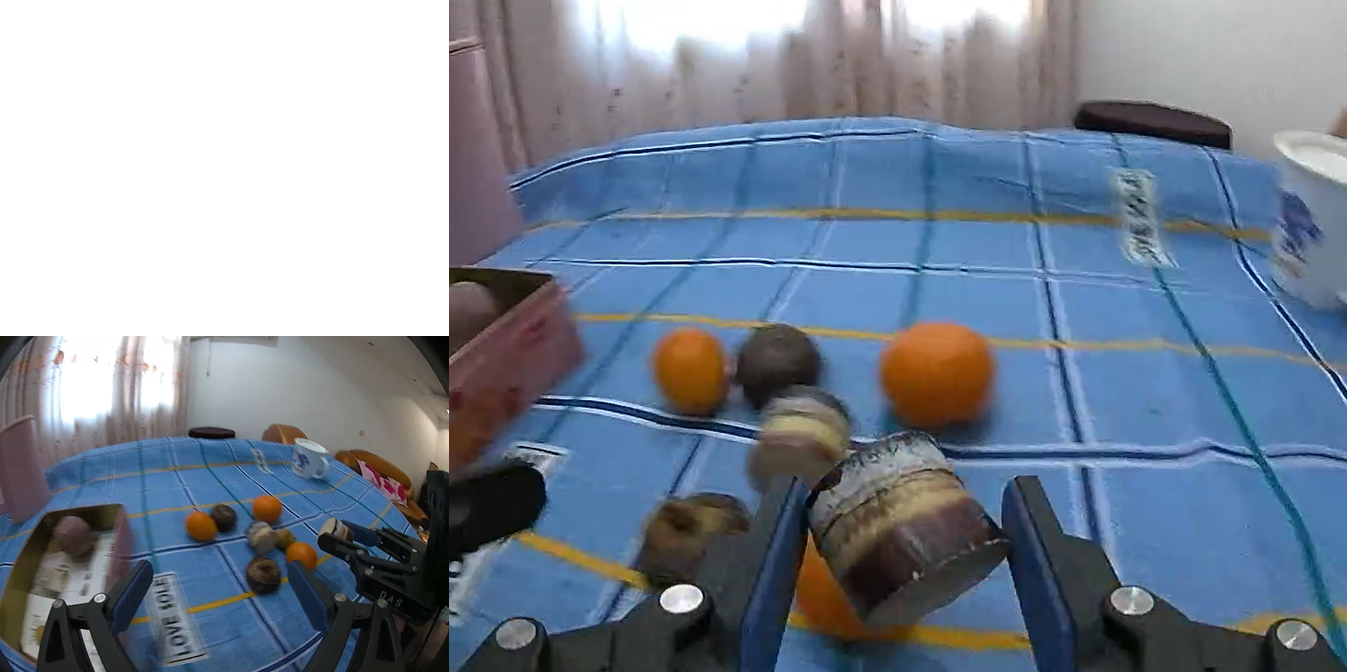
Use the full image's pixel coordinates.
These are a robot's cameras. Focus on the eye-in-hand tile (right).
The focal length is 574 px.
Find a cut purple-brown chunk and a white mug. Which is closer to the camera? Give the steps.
Cut purple-brown chunk: pixel (909, 526), depth ≈ 9.9 cm
White mug: pixel (1329, 227), depth ≈ 27.3 cm
Compare the depths: 9.9 < 27.3
Closer to the camera: cut purple-brown chunk
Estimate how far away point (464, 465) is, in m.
0.20
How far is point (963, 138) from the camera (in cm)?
42.4
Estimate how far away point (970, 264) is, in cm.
35.4
